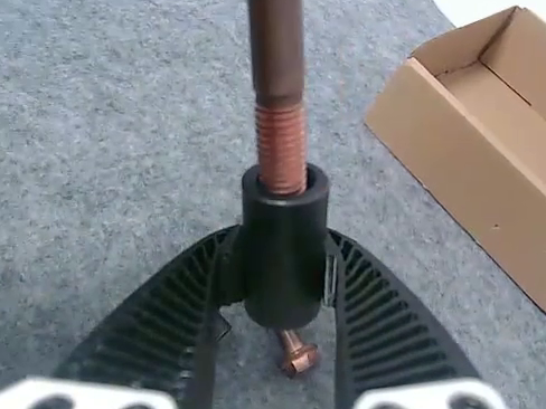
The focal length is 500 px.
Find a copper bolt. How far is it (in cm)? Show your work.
Position in the image: (300, 358)
Edge pixels: (284, 354), (316, 351)
Span in the image = √((316 − 284)² + (354 − 351)²) = 32 px
Real span ≈ 1.6 cm
Distance = focal length × real span ÷ span in the image = 500 × 1.6 ÷ 32 = 25.0 cm
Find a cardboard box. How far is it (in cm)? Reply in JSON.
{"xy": [539, 154], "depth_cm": 43.9}
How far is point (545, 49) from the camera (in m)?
0.450
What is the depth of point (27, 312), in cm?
22.4
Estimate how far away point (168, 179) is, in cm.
28.9
